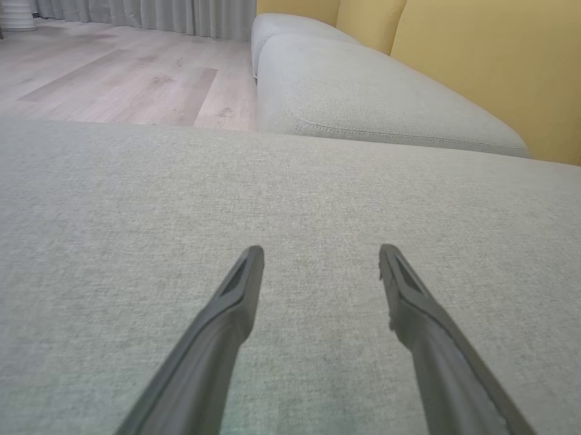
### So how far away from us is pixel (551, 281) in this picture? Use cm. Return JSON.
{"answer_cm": 17.0}

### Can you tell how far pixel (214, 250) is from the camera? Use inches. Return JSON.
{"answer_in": 6.6}

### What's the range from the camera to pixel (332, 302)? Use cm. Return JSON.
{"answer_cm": 14.6}

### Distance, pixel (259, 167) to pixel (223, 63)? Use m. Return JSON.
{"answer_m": 2.291}

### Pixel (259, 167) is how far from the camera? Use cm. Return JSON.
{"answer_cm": 25.4}

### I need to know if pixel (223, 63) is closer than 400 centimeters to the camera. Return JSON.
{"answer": true}

